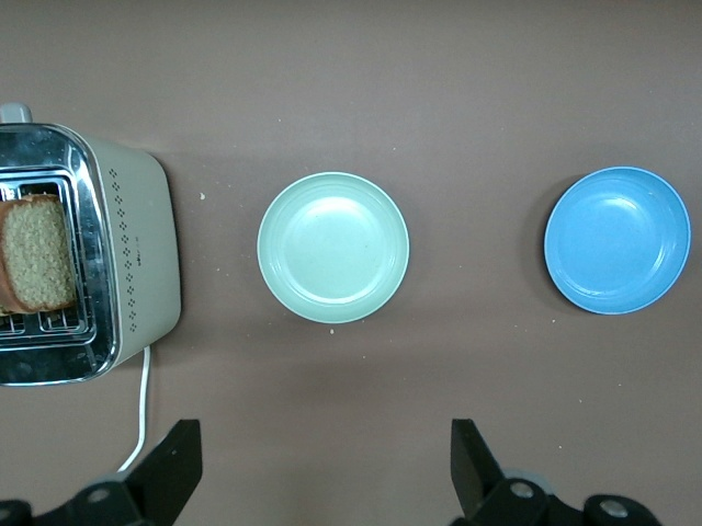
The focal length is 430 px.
hand move to the slice @ x=37, y=282 (inches)	left by 10.8; up by 1.2; forward by 8.5
the toaster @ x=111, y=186 sideways correction (inches)	left by 9.0
